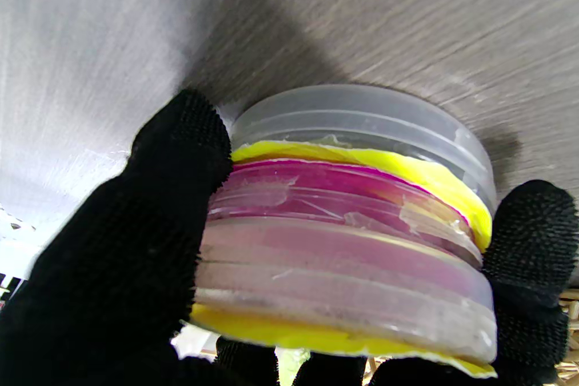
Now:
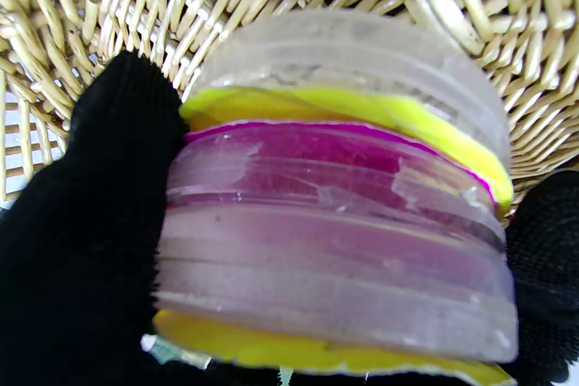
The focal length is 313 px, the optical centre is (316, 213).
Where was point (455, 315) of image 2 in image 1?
moved
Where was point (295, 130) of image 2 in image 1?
moved
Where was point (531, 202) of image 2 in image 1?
on the gripper
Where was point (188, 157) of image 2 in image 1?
moved
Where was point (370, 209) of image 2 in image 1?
moved
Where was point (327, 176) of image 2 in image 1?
moved
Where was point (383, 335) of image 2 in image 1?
moved
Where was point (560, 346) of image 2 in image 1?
on the gripper
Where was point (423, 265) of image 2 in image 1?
moved
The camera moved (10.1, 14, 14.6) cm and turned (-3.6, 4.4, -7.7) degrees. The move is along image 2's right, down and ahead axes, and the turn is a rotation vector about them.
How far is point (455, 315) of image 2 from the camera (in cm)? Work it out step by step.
In image 1: it moved, so can't triangulate
Depth by eye ≈ 6.0 cm
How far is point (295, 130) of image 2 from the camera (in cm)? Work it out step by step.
In image 1: it moved, so can't triangulate
Depth by eye ≈ 6.4 cm
